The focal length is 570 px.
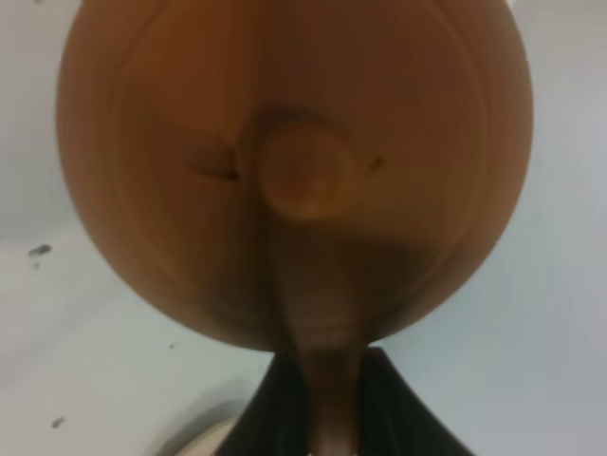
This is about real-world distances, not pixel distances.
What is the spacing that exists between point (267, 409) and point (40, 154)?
125 millimetres

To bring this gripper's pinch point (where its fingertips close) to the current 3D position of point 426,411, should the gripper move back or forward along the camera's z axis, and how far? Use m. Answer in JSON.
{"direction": "back", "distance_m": 0.031}

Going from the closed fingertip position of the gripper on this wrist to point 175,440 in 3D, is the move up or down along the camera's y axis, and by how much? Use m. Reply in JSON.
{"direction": "down", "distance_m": 0.081}

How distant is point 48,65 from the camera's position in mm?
166

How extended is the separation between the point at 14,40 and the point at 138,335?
5.34 inches

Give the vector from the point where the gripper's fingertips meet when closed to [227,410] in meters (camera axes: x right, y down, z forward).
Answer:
(-0.048, 0.075, 0.218)

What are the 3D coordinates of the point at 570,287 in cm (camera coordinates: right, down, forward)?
(18.4, 3.8, 39.5)

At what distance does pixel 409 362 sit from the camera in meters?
0.473

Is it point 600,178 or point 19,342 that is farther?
point 600,178

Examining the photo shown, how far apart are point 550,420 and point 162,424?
33.5cm

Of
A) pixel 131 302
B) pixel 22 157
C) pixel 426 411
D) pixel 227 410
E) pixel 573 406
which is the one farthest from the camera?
pixel 573 406

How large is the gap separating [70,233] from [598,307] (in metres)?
0.357

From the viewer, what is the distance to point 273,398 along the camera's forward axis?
95 millimetres

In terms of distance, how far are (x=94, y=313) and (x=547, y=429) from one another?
406 mm

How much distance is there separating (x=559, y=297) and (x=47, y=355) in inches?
12.93

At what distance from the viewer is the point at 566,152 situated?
1.127 feet

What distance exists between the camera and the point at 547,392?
1.502 ft

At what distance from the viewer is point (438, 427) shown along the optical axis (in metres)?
0.085

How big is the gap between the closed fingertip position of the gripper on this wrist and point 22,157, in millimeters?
116

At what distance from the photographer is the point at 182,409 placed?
30.1cm

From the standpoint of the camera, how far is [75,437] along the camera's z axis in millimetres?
247

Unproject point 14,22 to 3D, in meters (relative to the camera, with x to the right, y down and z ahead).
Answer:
(-0.076, -0.055, 0.153)

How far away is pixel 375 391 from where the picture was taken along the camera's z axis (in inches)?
3.82

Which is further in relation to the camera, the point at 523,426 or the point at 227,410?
the point at 523,426

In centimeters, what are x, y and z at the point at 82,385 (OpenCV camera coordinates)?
(-9.0, 6.3, 23.8)

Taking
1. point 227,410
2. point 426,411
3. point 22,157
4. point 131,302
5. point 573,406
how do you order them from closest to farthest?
point 426,411, point 22,157, point 131,302, point 227,410, point 573,406

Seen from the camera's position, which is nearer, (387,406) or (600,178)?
(387,406)
